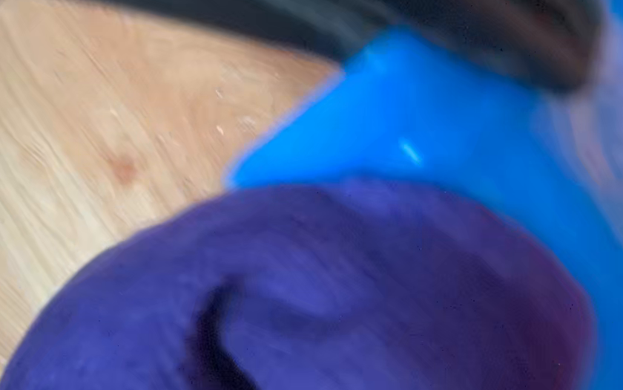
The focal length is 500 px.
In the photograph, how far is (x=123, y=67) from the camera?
248 mm

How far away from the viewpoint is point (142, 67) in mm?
248

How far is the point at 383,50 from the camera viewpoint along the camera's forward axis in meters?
0.067

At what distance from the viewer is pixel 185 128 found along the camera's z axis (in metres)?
0.235

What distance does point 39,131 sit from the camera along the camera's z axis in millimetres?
238

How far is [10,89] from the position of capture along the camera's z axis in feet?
0.811

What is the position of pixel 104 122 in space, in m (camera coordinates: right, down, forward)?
(-0.102, -0.032, 0.238)

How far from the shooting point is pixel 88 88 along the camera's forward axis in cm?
24.5

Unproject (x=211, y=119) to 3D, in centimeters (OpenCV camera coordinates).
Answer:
(-4.8, -3.3, 23.6)

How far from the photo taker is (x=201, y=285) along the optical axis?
66 mm

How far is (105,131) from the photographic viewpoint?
0.777 ft
